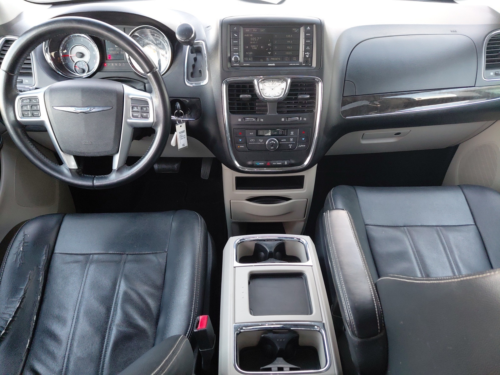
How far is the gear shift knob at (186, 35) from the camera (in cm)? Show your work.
Endpoints: (185, 23), (185, 45)
Physical size ≈ 5.2 cm
Apparent size = 45 − 23 = 22 px
Focal length ≈ 360 px
Distance from the camera = focal length × physical size ÷ apparent size = 360 × 5.2 ÷ 22 = 85.1 cm
